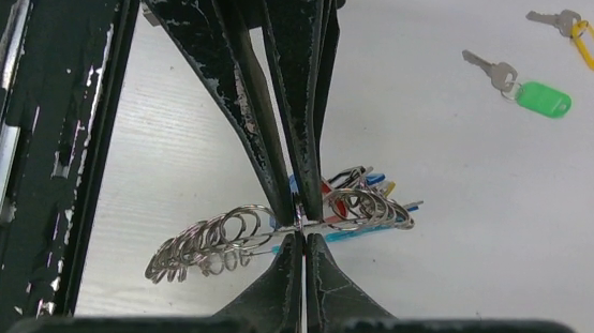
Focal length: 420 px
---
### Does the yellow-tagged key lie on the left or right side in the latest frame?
right

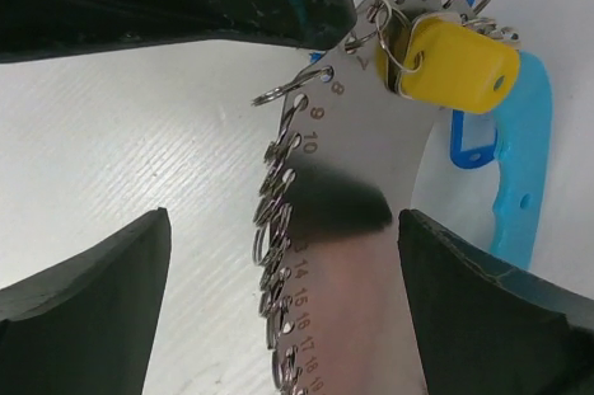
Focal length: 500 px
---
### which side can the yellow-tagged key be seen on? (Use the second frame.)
right

